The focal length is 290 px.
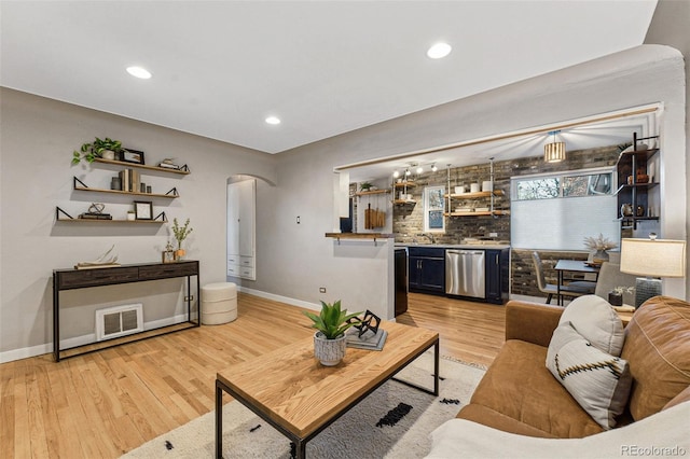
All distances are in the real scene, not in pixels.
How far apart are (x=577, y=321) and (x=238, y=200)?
19.4 feet

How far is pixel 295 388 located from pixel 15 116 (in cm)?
382

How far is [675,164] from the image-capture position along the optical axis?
2039mm

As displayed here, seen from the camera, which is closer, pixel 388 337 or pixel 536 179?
pixel 388 337

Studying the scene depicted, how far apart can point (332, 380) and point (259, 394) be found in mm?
355

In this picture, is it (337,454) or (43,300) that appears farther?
(43,300)

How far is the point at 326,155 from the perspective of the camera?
14.8 feet

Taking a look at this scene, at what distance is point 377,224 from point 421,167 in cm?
173

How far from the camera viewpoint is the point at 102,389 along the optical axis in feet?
7.59

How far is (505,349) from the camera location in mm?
1870

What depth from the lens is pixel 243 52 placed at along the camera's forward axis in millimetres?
2205

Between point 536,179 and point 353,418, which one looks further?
point 536,179

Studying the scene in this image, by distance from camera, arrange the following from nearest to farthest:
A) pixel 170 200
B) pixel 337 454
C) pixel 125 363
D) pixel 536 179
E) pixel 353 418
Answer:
pixel 337 454 → pixel 353 418 → pixel 125 363 → pixel 170 200 → pixel 536 179

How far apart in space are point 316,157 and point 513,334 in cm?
358

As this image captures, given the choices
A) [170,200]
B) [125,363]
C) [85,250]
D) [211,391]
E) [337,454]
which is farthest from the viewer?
[170,200]

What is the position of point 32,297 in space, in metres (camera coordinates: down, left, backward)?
(0.69, 3.15, -2.97)

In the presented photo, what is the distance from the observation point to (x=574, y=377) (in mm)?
1314

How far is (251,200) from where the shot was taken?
19.4ft

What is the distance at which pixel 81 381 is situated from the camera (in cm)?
244

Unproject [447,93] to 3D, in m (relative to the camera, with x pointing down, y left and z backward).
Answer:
(-1.32, -1.00, -2.86)

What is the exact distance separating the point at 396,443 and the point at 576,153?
5.23 m

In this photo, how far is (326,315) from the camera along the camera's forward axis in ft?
5.40

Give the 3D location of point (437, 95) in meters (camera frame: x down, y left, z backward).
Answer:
(-1.32, -0.91, -2.91)
